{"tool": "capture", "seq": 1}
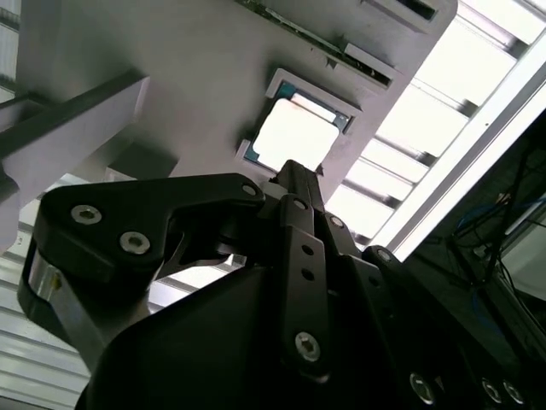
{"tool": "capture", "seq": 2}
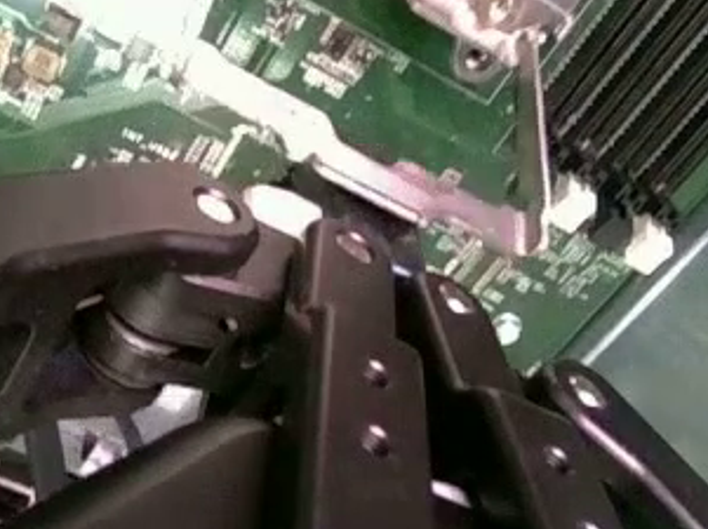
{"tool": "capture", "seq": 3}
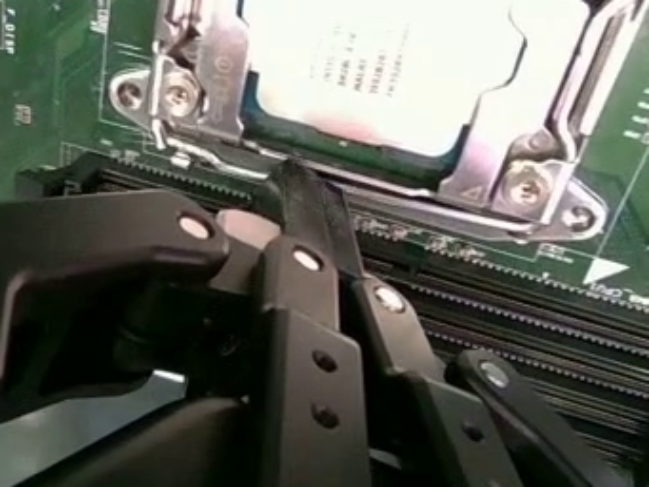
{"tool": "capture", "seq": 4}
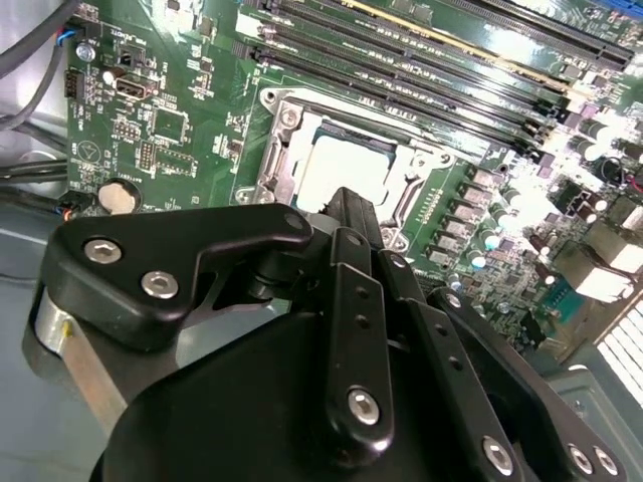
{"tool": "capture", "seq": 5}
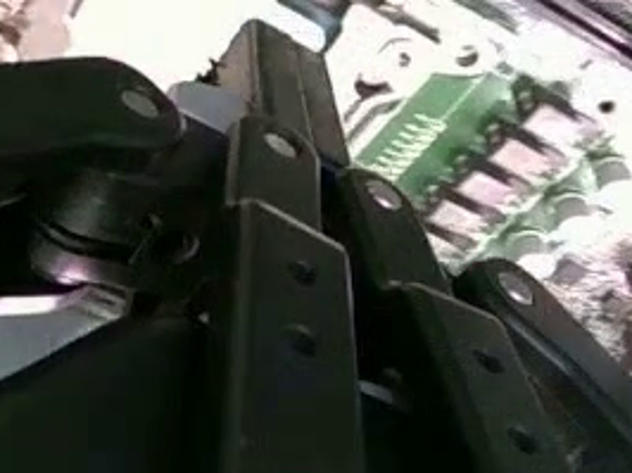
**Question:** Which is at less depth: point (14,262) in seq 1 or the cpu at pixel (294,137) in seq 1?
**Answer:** cpu at pixel (294,137) in seq 1

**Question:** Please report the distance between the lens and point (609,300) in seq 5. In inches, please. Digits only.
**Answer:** 9.5

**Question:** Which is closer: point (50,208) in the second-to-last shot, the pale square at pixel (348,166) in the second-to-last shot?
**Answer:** pale square at pixel (348,166) in the second-to-last shot

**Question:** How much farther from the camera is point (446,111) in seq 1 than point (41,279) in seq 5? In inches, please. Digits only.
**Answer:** 4.2

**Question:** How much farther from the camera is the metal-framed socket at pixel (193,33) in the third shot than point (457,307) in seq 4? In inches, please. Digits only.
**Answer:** 0.9

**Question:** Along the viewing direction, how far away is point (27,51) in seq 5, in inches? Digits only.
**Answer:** 7.3

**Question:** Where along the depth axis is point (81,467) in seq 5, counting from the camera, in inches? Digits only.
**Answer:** 2.8

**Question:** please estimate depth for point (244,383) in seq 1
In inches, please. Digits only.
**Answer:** 2.4

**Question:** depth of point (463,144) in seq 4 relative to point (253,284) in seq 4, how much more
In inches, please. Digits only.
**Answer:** 3.7

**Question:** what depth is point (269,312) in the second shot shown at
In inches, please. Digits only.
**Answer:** 4.6

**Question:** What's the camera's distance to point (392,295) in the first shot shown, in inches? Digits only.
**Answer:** 3.7

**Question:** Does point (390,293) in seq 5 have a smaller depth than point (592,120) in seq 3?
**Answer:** yes

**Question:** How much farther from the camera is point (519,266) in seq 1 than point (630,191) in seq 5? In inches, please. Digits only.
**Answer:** 37.3

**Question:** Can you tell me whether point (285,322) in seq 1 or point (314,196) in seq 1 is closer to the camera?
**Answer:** point (285,322) in seq 1

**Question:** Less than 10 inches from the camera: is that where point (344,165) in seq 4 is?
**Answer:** yes

